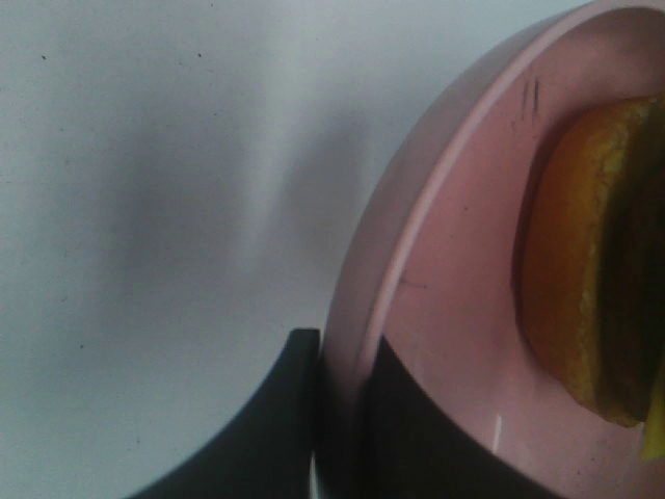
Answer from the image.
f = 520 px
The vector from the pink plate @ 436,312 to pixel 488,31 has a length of 199 millimeters.
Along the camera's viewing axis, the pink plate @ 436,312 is 140 millimeters out.
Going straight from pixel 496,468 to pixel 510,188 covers 99 millimeters.
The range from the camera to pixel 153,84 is 189 millimeters.
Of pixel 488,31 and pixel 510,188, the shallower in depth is pixel 510,188.
